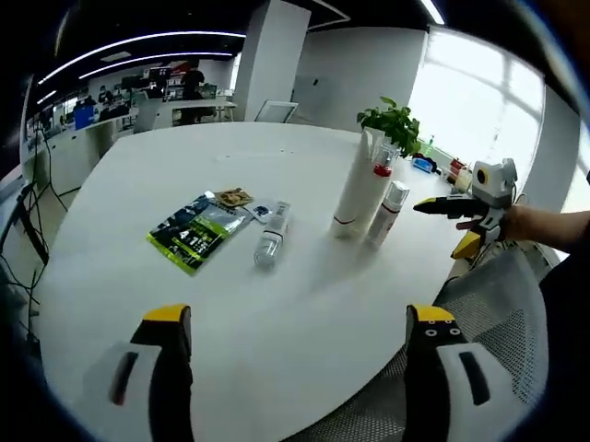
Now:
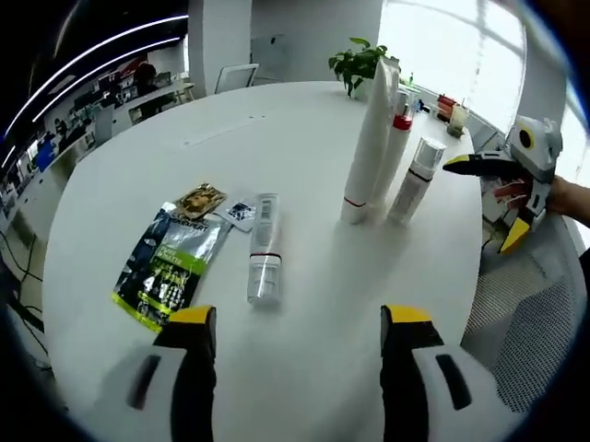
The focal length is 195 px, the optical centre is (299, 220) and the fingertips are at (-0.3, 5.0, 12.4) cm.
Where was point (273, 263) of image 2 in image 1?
[279, 240]
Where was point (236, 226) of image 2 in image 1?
[257, 218]
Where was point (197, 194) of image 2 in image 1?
[232, 193]
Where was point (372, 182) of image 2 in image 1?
[354, 208]
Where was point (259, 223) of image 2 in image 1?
[274, 217]
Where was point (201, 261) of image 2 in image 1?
[227, 232]
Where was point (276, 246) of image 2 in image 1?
[282, 233]
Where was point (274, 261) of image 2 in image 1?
[279, 239]
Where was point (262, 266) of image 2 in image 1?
[271, 239]
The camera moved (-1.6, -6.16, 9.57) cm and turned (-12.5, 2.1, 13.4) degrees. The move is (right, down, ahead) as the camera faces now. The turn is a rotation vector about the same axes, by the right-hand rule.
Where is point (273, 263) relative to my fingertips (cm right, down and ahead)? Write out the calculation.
Same point in image 1: (279, 240)
Lens distortion: small
Without the rotation = (279, 240) rotated by (12.5, -2.1, -13.4) degrees = (272, 203)
Shift in y = 203 - 263 = -60 px
Pixels from centre = 203 - 220 = -17 px
Depth = (focal length * move down - pixels from centre * move ahead) / shift = (195 * (-6.16) - (-17) * 9.57) / (-60) = (-1201.2 - (-162.69)) / (-60) = -1038.51 / (-60) = 17.3 cm
Right of the camera = (x - centre x) * depth / focal length = (273 - 299) * 17.3 / 195 = -2.3 cm
Down from the camera = (y - centre y) * depth / focal length = (263 - 220) * 17.3 / 195 = 3.8 cm
Offset = (right, down, depth) - fingertips = (-2.3, 3.8, 17.3) - (-0.3, 5.0, 12.4) = (-2.0, -1.2, 4.9) cm
Between the fingers? no
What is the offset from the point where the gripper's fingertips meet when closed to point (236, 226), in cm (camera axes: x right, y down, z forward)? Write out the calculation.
Same point in image 1: (257, 218)
Lens distortion: small
Without the rotation = (257, 218) rotated by (12.5, -2.1, -13.4) degrees = (244, 186)
Shift in y = 186 - 226 = -40 px
Pixels from centre = 186 - 220 = -34 px
Depth = (focal length * move down - pixels from centre * move ahead) / shift = (195 * (-6.16) - (-34) * 9.57) / (-40) = (-1201.2 - (-325.38)) / (-40) = -875.82 / (-40) = 21.9 cm
Right of the camera ~ -7.3 cm
Down from the camera ~ 0.7 cm
Offset = (right, down, depth) - fingertips = (-7.3, 0.7, 21.9) - (-0.3, 5.0, 12.4) = (-7.0, -4.3, 9.5) cm
Between the fingers? no
